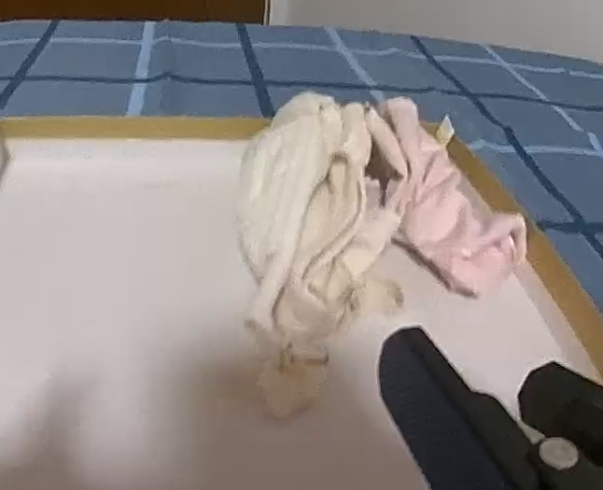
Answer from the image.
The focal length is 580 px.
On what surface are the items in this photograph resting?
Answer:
The items rest in a white tray with a tan rim, which sits on a blue checked cloth.
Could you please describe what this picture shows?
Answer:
The picture shows a crumpled cream fabric item and a pink one lying together in a white tray on a blue checked cloth, with a black gripper at the lower right.
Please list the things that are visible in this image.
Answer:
Cream fabric item, pink fabric item, white tray, blue checked cloth, black gripper
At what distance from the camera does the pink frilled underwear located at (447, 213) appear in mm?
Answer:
Approximately 295 mm.
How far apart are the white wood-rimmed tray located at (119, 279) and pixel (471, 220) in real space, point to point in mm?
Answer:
Approximately 179 mm.
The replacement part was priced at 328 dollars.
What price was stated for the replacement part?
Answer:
The stated price of the replacement part was 328 dollars.
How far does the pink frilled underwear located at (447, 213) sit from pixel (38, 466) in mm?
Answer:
Approximately 223 mm.
